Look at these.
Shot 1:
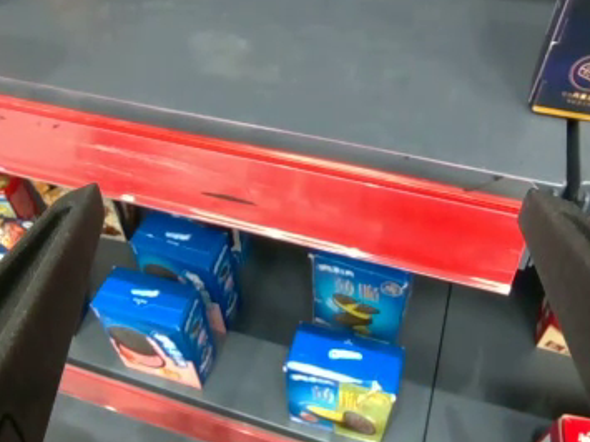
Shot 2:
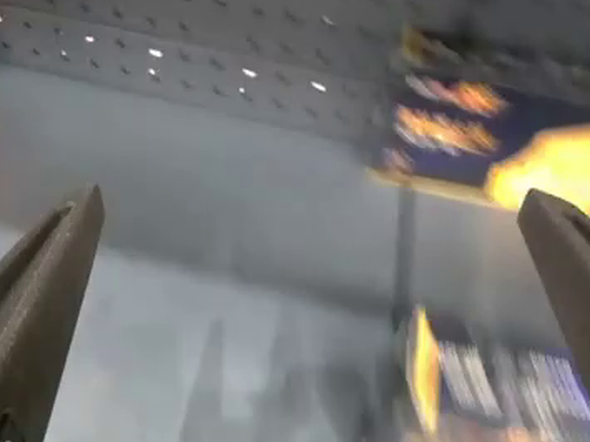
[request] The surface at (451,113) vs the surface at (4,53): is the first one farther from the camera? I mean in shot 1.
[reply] No
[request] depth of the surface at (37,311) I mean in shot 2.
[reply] About 84 mm
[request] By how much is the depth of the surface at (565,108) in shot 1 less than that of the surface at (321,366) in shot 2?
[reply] 82 mm
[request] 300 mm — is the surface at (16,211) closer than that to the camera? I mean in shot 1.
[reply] No
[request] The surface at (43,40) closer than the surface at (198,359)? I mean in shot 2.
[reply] No
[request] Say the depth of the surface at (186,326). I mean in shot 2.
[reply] About 343 mm
